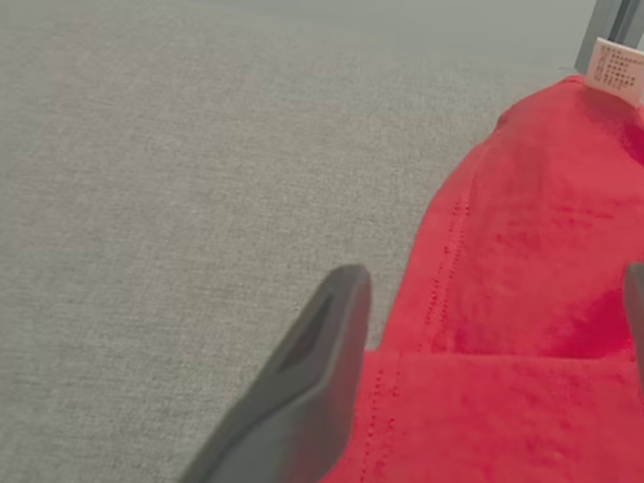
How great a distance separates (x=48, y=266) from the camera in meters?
0.230

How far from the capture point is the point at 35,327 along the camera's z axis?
213 millimetres

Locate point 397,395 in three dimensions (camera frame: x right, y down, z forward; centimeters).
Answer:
(2.0, 4.1, 17.6)

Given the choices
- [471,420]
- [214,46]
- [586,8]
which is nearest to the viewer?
[471,420]

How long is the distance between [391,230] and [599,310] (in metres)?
0.086

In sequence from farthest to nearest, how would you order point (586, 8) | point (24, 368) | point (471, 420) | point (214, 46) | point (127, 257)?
1. point (586, 8)
2. point (214, 46)
3. point (127, 257)
4. point (24, 368)
5. point (471, 420)

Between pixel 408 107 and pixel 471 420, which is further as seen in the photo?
pixel 408 107

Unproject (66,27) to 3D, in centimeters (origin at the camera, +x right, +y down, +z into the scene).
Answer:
(-12.5, -10.8, 36.0)

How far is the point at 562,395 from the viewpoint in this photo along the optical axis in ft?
0.562

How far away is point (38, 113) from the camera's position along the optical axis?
0.294m

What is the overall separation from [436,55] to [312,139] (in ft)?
0.492

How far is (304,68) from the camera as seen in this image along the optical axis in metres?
0.355

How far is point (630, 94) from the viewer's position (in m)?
0.249

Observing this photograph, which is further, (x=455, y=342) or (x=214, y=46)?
(x=214, y=46)

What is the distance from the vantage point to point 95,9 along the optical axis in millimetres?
383

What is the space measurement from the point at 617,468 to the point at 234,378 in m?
0.109

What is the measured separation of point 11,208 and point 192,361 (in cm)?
9.1

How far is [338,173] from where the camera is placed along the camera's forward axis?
0.902 feet

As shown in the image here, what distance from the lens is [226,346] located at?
0.686 ft

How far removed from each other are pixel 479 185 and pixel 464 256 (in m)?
0.038

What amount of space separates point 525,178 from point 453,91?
0.126 m

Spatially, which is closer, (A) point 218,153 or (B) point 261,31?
(A) point 218,153

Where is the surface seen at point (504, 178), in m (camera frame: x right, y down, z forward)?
(0.071, -0.024, 0.249)
